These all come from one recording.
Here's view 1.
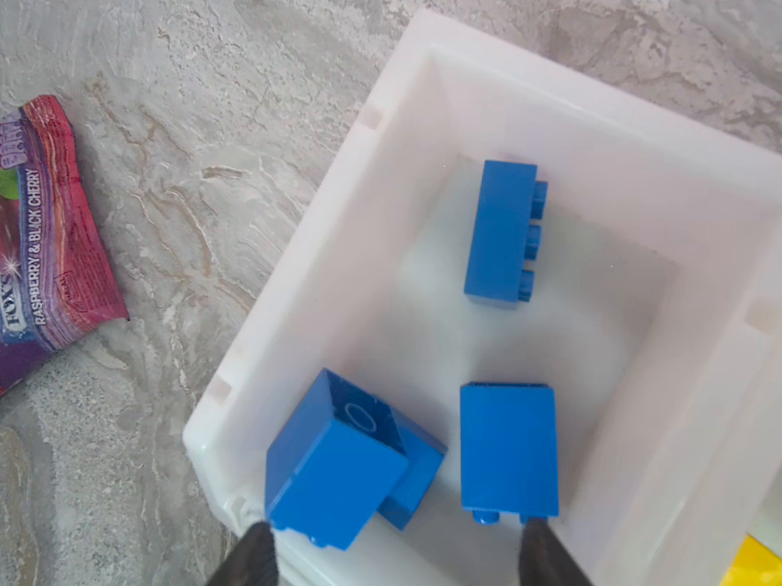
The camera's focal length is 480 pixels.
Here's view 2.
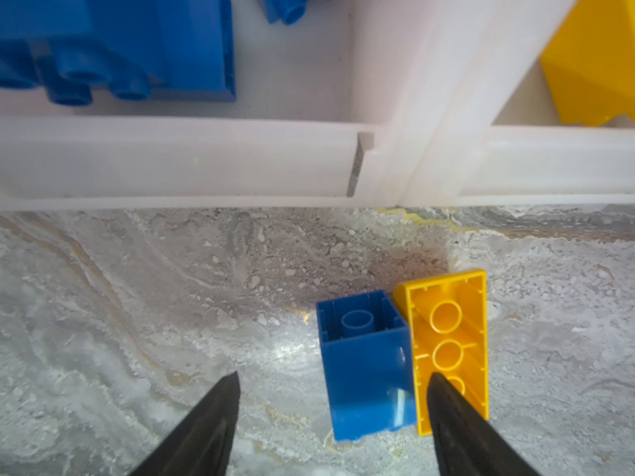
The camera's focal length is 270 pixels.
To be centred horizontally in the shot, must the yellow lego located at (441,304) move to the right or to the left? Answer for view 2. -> left
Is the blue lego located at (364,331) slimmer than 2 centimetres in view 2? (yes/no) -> no
